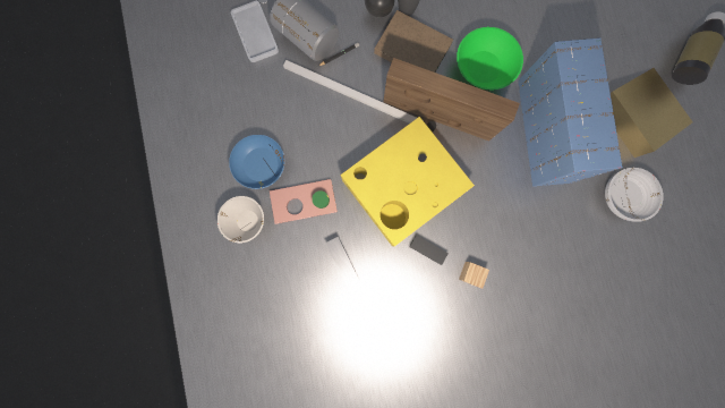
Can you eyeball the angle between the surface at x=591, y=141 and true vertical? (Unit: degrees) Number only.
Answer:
90
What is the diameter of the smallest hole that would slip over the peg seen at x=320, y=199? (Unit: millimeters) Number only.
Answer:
30
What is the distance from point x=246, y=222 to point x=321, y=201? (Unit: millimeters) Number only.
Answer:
146
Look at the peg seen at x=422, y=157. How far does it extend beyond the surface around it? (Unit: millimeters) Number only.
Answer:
7
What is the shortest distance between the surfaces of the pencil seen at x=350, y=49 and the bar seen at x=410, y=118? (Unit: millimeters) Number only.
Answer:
18
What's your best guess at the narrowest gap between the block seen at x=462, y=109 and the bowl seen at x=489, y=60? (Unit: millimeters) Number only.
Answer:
42
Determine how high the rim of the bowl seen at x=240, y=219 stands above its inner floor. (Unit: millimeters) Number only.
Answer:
37
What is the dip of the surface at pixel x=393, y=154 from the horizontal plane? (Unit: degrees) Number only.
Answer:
0
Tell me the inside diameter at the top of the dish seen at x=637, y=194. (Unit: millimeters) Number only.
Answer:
90
